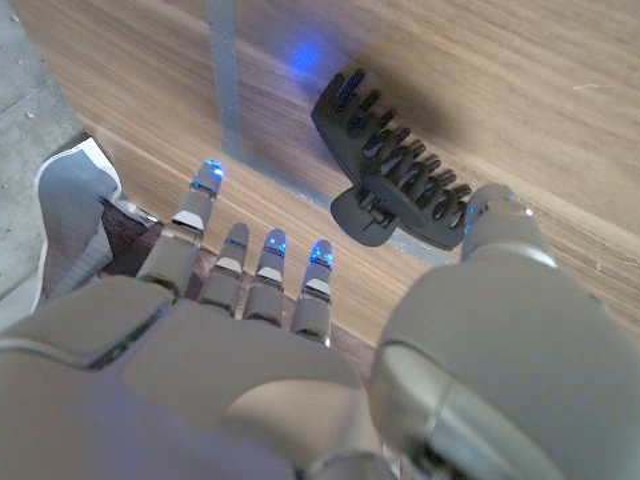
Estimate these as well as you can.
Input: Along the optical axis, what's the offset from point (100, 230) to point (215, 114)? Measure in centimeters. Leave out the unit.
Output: -21.9
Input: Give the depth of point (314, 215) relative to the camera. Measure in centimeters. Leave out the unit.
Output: 27.6
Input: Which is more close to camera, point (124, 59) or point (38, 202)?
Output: point (124, 59)
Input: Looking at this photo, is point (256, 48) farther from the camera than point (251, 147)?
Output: No.
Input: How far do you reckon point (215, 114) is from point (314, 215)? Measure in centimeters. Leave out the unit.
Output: 11.4
